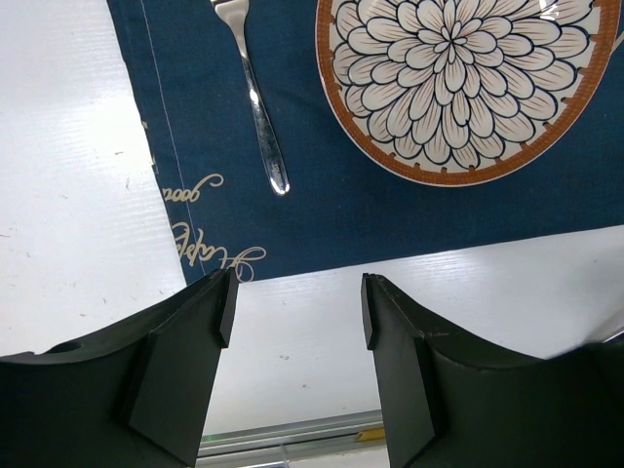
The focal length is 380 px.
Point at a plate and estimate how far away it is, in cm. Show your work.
Position in the image: (453, 92)
Endpoints: (326, 93), (593, 93)
Size in pixels = 593 - 326 = 267 px
Real size ≈ 19.1 cm
Distance from the camera = focal length × real size / size in pixels = 380 × 19.1 / 267 = 27.2 cm
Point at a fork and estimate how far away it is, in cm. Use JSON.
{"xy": [235, 17], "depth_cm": 27.4}
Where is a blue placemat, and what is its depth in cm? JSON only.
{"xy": [347, 212], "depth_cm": 32.6}
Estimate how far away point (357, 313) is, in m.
0.363
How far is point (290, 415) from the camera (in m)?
0.400
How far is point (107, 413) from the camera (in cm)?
6.5
